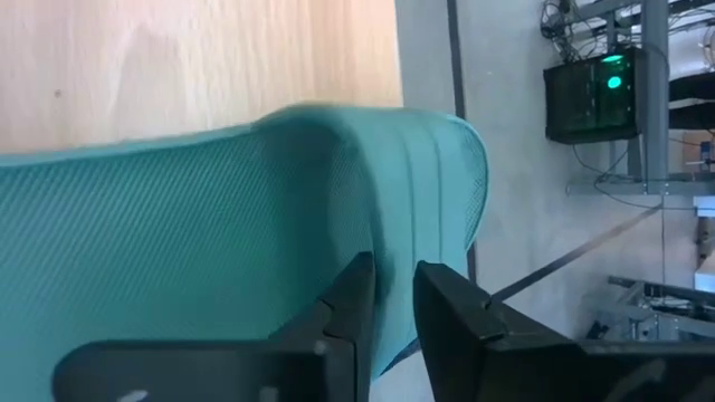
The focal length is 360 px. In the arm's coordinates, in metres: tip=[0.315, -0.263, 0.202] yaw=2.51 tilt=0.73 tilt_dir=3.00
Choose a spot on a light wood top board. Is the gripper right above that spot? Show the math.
Light wood top board: pixel (201, 61)
Where the gripper would land: (391, 262)
Error right in the picture ≈ -0.036 m
Error up in the picture ≈ 0.071 m
Picture right, in the arm's axes = (cos(yaw), sin(yaw)) = (cos(2.51), sin(2.51)) = (-0.807, 0.590)
Picture up, in the arm's axes = (-sin(yaw), cos(yaw)) = (-0.590, -0.807)
Move = error right × picture right + error up × picture up = -0.036 × (-0.807, 0.590) + 0.071 × (-0.590, -0.807) = (-0.013, -0.079) m
Target = tip + move = (0.315, -0.263) + (-0.013, -0.079) = (0.302, -0.342) m
Distance to move = √((-0.013)² + (-0.079)²) = 0.080 m
Lined up (within 0.02 m)? 0.080 ≥ 0.02, so no
